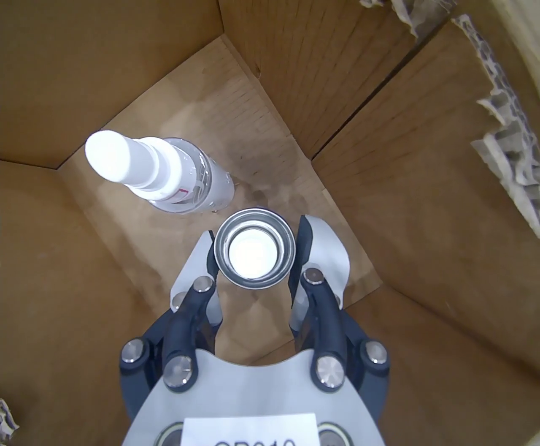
Does the shiny metal cup measure wider than 1.7 centimeters across? (Y/N)
=> Y
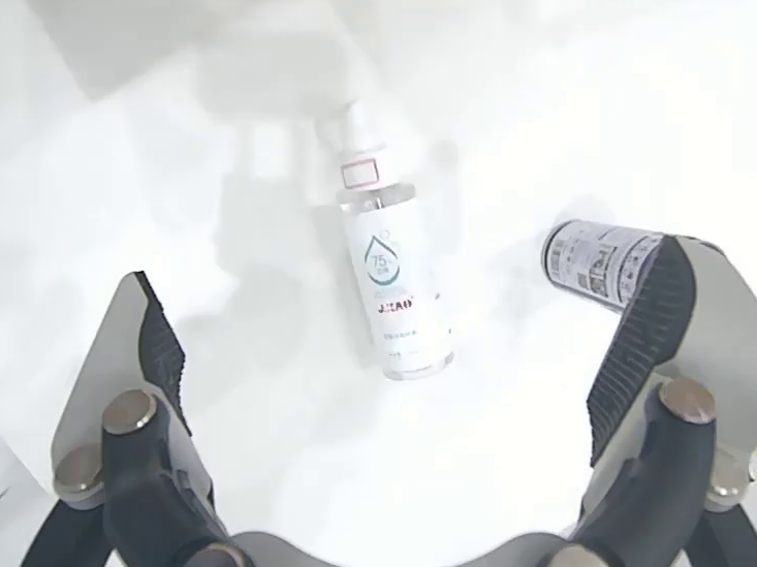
Does the bottle at pixel (381, 212) measure wider than 2.2 centimeters across? (Y/N)
=> Y
